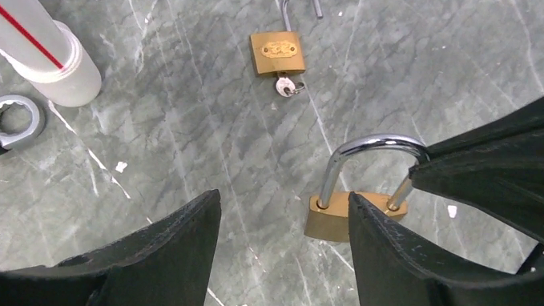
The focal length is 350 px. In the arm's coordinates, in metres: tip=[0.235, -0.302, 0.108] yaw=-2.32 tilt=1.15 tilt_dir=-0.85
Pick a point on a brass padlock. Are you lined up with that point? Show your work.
Brass padlock: at (276, 46)
Going straight down, the gripper lands at: (257, 216)
Gap right in the picture ≈ 0.006 m
Gap up in the picture ≈ 0.121 m
Picture right, in the arm's axes = (cos(yaw), sin(yaw)) = (cos(-2.32), sin(-2.32)) = (-0.681, -0.732)
Picture up, in the arm's axes = (-sin(yaw), cos(yaw)) = (0.732, -0.681)
Move = gap right × picture right + gap up × picture up = 0.006 × (-0.681, -0.732) + 0.121 × (0.732, -0.681) = (0.084, -0.087) m
Goal = tip + move = (0.235, -0.302) + (0.084, -0.087) = (0.319, -0.389) m
Distance to move = √(0.084² + (-0.087)²) = 0.121 m
Lined up (within 0.02 m)? 0.121 ≥ 0.02, so no
